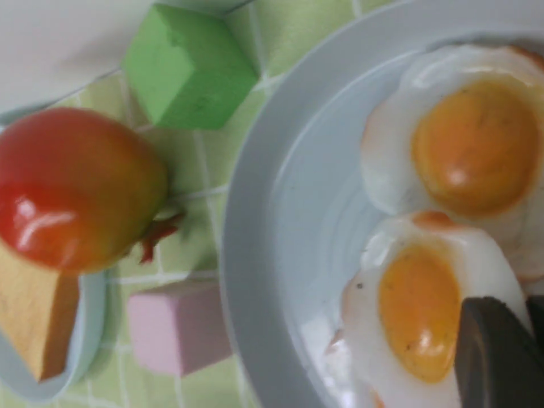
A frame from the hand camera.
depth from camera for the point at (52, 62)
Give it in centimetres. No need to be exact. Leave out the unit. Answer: 26
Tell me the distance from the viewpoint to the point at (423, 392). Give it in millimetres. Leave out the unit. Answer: 151
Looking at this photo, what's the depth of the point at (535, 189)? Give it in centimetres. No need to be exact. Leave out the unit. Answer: 15
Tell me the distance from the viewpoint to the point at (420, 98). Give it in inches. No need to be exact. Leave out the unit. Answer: 6
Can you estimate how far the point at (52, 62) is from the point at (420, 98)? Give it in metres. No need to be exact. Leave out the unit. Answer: 0.19
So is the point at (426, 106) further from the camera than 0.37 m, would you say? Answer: Nope
